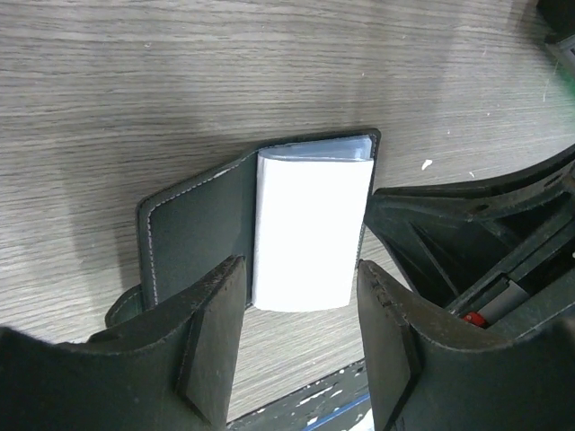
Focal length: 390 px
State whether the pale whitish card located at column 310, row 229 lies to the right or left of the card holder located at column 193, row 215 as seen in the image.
right

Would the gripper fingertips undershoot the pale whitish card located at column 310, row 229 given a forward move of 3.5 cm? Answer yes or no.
yes

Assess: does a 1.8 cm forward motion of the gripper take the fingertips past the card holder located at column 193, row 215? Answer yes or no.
no

